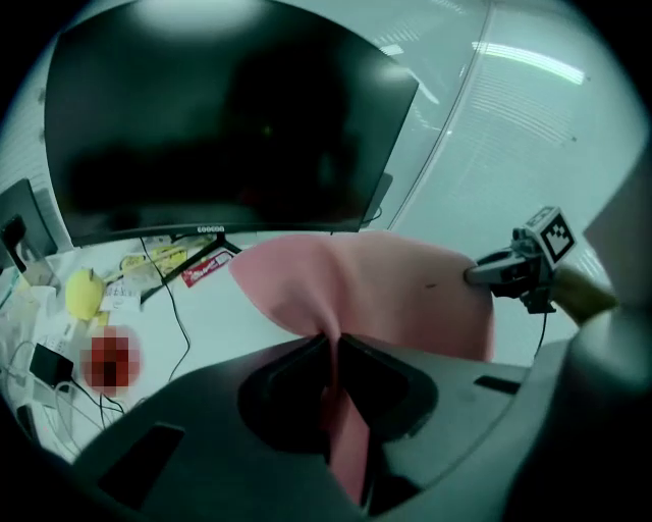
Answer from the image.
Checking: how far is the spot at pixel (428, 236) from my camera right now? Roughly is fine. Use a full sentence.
Judging by eye, the spot at pixel (428, 236) is 25 in from the camera.
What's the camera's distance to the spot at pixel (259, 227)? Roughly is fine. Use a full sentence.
In this image, the depth of the spot at pixel (259, 227) is roughly 10 in.
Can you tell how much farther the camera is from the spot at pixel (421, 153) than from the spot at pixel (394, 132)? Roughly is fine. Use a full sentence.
Along the optical axis, the spot at pixel (421, 153) is offset behind the spot at pixel (394, 132) by 11 in.
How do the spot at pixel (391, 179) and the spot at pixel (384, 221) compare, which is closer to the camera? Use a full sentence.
When the spot at pixel (391, 179) and the spot at pixel (384, 221) are compared by distance to the camera, the closer is the spot at pixel (391, 179).
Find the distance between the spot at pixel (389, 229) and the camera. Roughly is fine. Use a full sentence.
From the lens, the spot at pixel (389, 229) is about 31 in away.
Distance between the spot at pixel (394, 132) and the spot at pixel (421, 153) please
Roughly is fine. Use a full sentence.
The vector from the spot at pixel (394, 132) to the spot at pixel (421, 153) has a length of 17 in.
